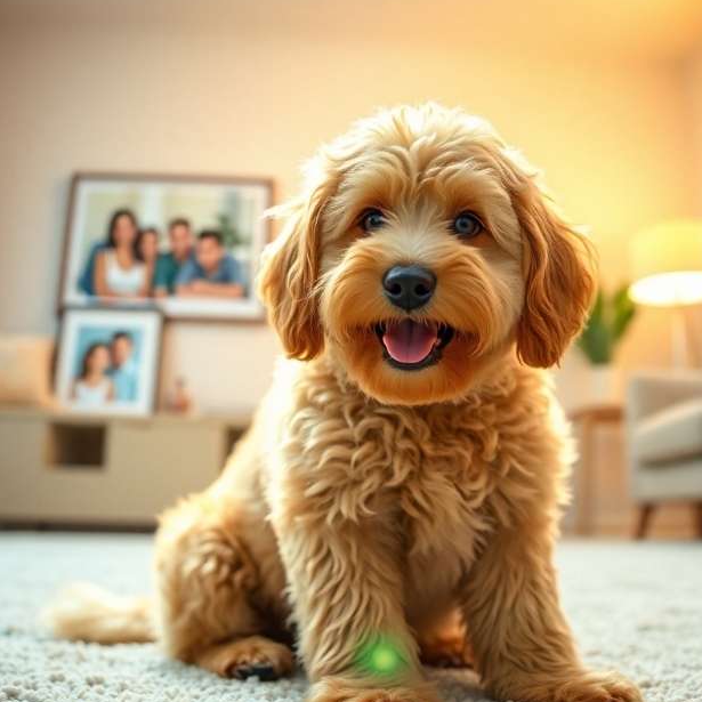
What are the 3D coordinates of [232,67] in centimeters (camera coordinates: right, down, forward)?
(-103, -247, 665)

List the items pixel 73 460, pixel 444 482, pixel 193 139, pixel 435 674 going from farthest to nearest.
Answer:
pixel 193 139 > pixel 73 460 > pixel 435 674 > pixel 444 482

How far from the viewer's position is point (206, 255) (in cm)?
629

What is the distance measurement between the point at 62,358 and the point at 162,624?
5.05 m

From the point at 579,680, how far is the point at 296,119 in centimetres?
615

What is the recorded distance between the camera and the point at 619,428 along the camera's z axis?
6.24 meters

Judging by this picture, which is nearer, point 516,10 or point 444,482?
point 444,482

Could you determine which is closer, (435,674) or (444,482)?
(444,482)

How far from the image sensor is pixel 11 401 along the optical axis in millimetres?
5267

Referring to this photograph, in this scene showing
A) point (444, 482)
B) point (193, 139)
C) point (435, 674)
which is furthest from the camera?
point (193, 139)

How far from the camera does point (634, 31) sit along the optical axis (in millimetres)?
6268

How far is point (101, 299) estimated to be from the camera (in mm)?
6154

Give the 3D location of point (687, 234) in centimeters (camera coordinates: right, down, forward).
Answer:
(237, -82, 525)

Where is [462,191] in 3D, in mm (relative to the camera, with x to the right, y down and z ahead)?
(167, -239, 1128)

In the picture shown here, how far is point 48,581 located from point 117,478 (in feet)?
8.65

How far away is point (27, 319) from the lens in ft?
20.6

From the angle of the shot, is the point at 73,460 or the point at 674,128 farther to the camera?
the point at 674,128

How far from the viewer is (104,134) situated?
659 cm

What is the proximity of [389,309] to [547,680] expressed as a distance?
56 centimetres

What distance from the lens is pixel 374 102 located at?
6588mm

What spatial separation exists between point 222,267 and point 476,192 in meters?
5.31

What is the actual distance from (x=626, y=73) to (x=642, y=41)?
0.34 meters

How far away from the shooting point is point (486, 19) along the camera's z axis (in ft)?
20.2
